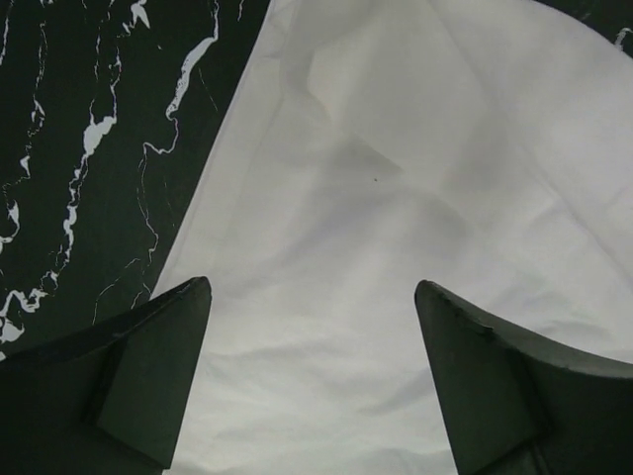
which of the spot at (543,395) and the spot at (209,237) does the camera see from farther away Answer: spot at (209,237)
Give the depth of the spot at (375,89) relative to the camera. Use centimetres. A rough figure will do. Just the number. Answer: 19
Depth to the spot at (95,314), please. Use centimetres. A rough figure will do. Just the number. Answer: 25
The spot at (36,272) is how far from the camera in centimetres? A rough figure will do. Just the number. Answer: 25
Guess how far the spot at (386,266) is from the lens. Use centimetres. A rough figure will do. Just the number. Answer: 21
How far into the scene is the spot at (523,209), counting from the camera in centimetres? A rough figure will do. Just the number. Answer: 19
